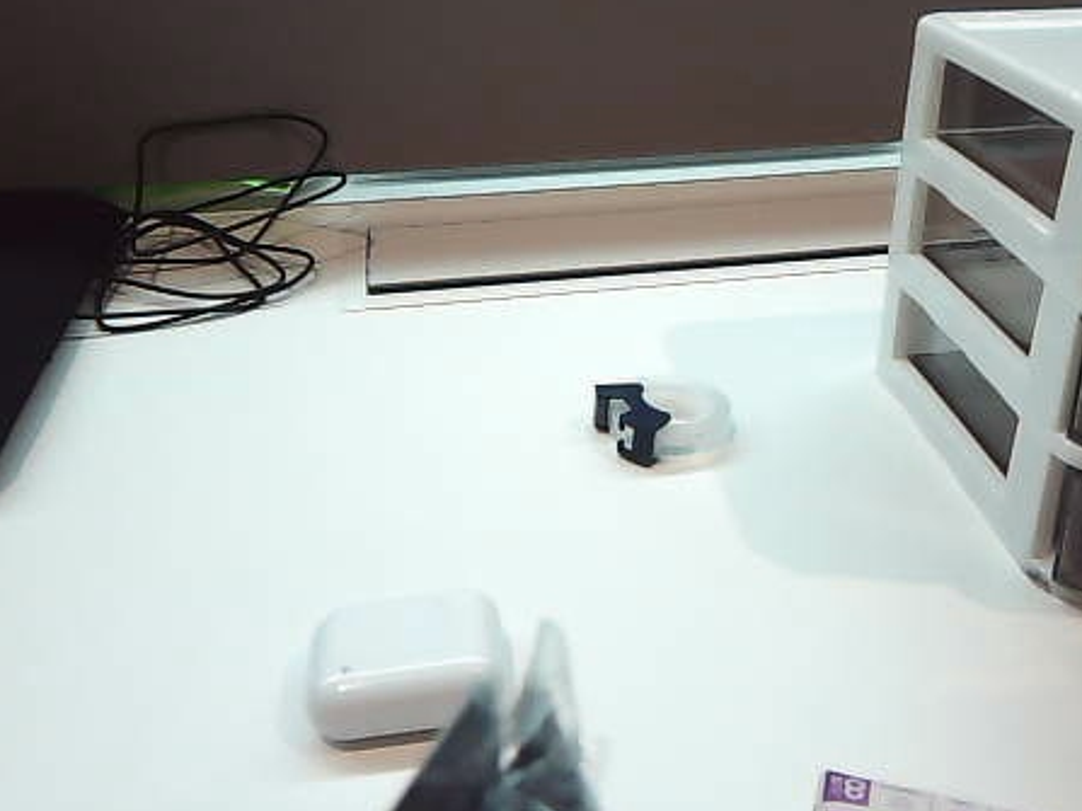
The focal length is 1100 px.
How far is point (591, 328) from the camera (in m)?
0.516
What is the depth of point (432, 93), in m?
0.653
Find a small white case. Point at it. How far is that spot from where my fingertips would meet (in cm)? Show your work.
Where the fingertips would meet: at (510, 721), depth ≈ 9.5 cm
Small white case: at (403, 662), depth ≈ 30.1 cm
Forward = object depth - fingertip depth = 30.1 - 9.5 = 20.6 cm
Right of the fingertips ≈ -5.0 cm
Down from the fingertips ≈ 6.6 cm
Straight-line distance = √(forward² + right² + down²) = √(20.6² + (-5.0)² + 6.6²) = 22.2 cm
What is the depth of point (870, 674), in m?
0.325
